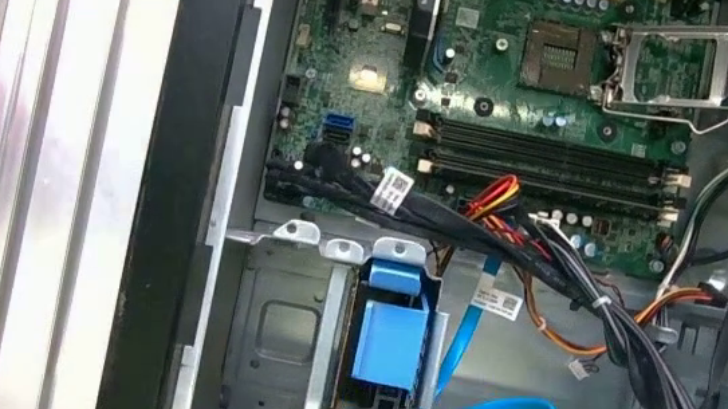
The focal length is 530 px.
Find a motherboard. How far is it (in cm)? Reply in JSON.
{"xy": [481, 42], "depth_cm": 32.1}
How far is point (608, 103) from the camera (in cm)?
31.3
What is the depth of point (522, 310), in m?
0.332
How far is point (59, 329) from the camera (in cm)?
34.0
